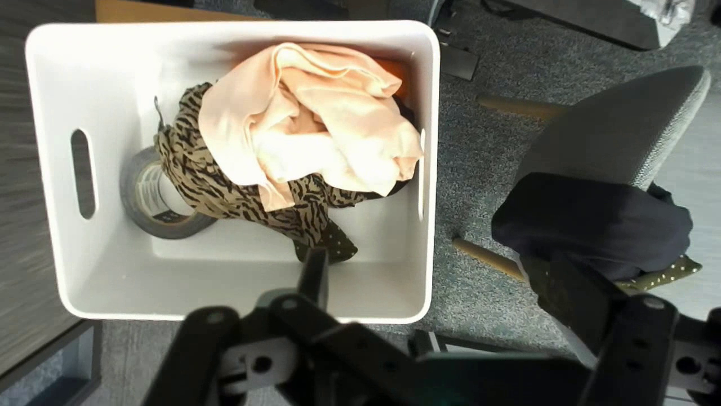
depth reading for the dotted dark scrap at (337,245) ... 533 mm.
pixel (454,83) camera depth ... 1162 mm.
d_depth(pixel (101,343), pixel (360,104)) ... 951 mm.
pixel (92,333) z distance from camera ... 1300 mm.
real distance pixel (501,57) to the dotted dark scrap at (337,245) ... 878 mm.
measured depth of pixel (210,57) ... 470 mm.
pixel (476,124) z distance from camera ... 1186 mm.
